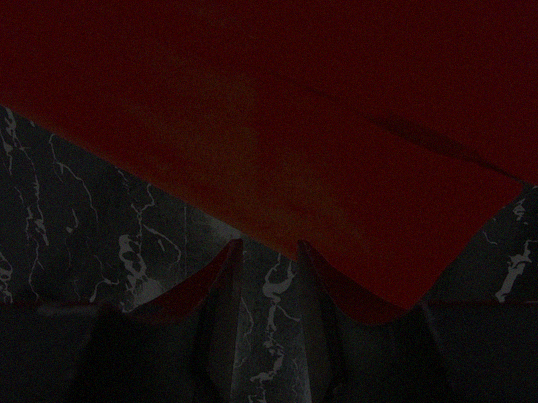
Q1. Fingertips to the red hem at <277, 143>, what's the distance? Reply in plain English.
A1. The red hem at <277, 143> sits 0.090m from the gripper's fingertips.

